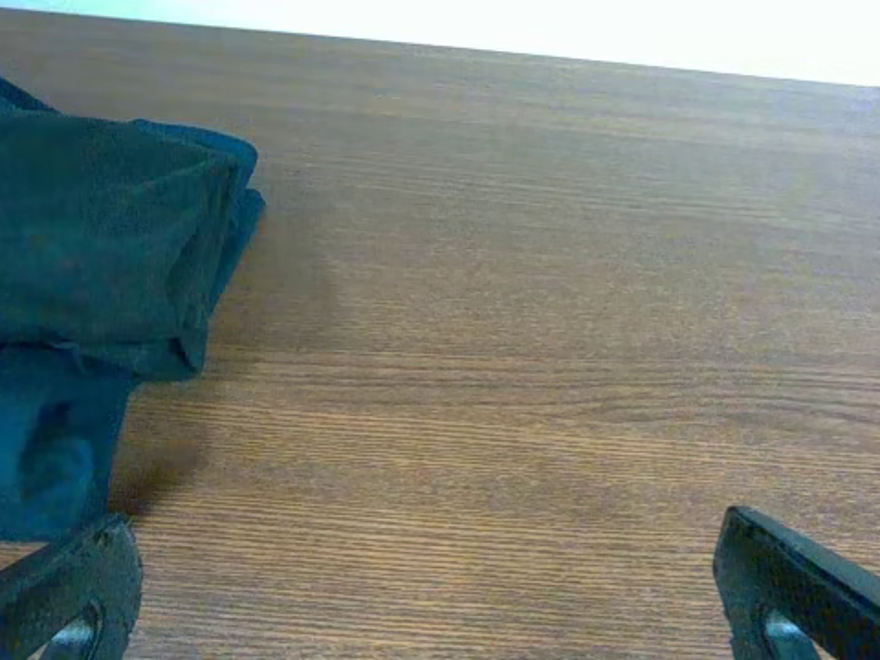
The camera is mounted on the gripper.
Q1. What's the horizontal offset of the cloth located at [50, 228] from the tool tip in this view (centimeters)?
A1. I'd say 14.6 cm to the left.

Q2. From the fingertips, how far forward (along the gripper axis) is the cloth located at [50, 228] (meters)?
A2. Still 0.149 m.

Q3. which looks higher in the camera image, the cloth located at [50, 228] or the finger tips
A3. In the camera image, the cloth located at [50, 228] appears higher than the finger tips.

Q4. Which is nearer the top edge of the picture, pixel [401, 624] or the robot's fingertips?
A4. The robot's fingertips are closer to the top edge than pixel [401, 624].

